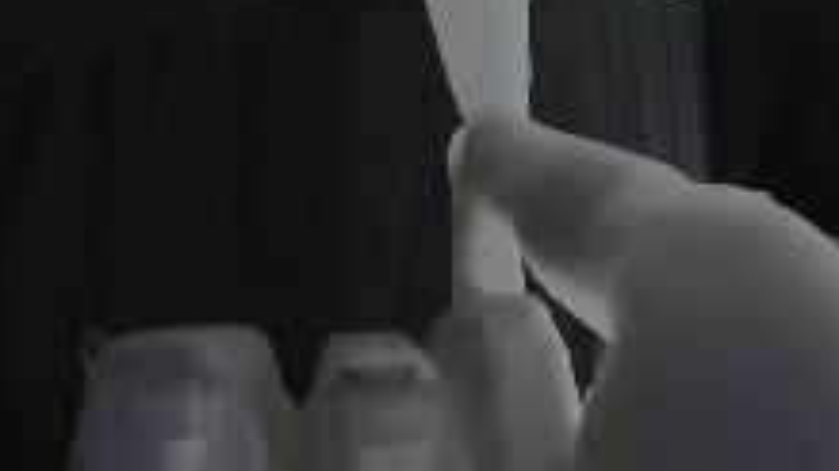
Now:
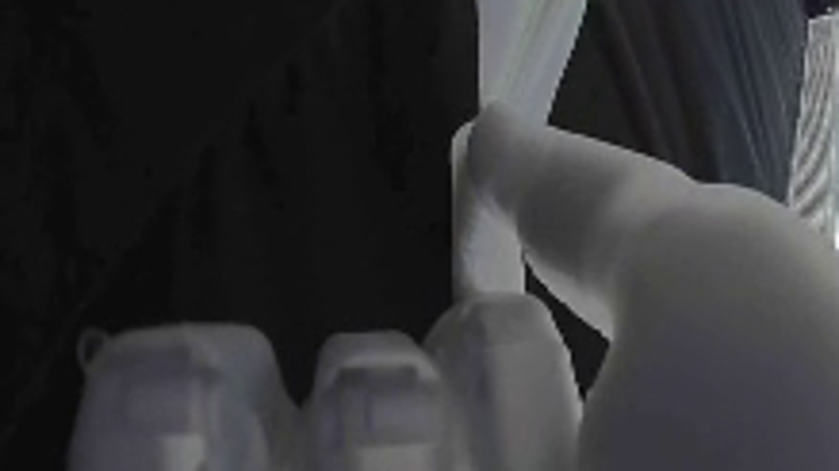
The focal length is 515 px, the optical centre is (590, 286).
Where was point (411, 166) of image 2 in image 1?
[258, 202]
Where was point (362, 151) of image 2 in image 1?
[210, 159]
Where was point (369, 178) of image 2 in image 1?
[209, 191]
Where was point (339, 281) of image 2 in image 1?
[143, 284]
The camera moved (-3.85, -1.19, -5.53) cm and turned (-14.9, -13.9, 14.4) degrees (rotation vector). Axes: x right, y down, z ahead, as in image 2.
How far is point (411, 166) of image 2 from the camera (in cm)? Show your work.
Same point in image 1: (258, 202)
Lens distortion: too large to triangulate
Depth ≈ 54.5 cm
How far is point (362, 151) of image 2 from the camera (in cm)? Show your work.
Same point in image 1: (210, 159)
Lens distortion: too large to triangulate
Depth ≈ 49.3 cm
